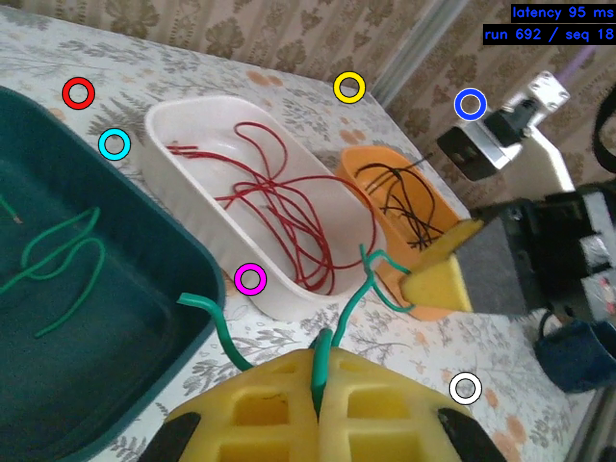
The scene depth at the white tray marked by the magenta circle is 0.311 metres.
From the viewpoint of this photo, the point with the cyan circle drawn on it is 0.366 metres away.
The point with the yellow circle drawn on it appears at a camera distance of 0.844 metres.
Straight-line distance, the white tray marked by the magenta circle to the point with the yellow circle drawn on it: 0.661 metres.
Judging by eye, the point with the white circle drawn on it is 0.410 metres from the camera.
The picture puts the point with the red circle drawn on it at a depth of 0.385 metres.
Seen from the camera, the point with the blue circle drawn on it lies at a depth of 0.762 metres.
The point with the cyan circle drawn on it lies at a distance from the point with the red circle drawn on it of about 0.077 metres.
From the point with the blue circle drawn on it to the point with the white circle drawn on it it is 0.580 metres.
